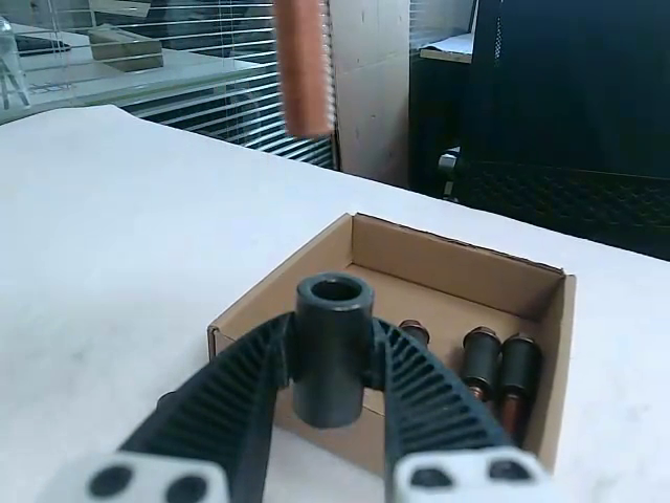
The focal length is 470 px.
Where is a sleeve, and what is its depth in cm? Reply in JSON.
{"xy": [333, 315], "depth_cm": 11.2}
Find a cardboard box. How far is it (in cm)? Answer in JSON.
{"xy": [452, 265], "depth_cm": 31.4}
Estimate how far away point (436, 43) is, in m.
1.575
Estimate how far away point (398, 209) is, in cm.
43.2
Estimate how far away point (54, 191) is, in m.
0.420
